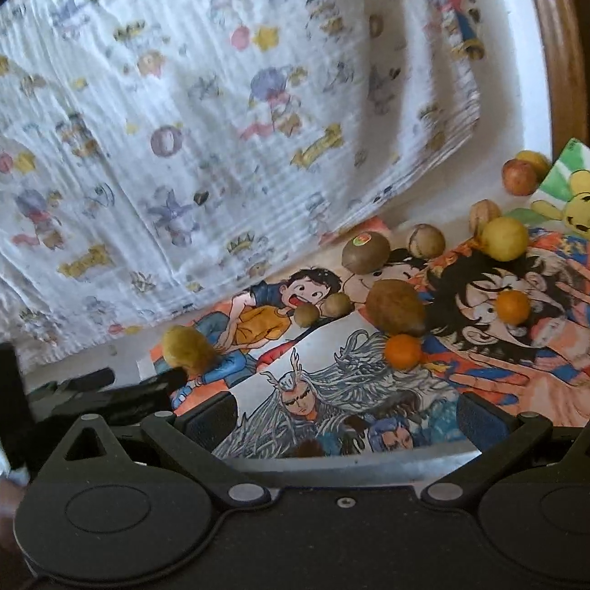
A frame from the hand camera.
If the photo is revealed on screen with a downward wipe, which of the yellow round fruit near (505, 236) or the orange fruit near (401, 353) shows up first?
the yellow round fruit
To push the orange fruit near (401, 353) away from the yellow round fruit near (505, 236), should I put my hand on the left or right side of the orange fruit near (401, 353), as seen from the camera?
right
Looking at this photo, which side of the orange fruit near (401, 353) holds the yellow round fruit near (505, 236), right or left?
right
